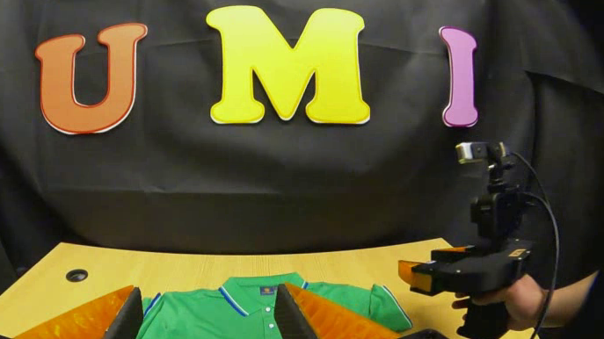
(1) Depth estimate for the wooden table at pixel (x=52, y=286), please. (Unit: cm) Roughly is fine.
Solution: 34 cm
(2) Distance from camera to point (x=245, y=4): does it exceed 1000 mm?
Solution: no
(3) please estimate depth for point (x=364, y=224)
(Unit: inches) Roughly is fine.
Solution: 26 in
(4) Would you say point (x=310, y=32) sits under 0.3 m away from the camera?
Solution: no
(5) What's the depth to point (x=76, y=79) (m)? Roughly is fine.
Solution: 0.45 m
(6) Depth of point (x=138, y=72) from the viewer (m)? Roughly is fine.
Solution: 0.49 m
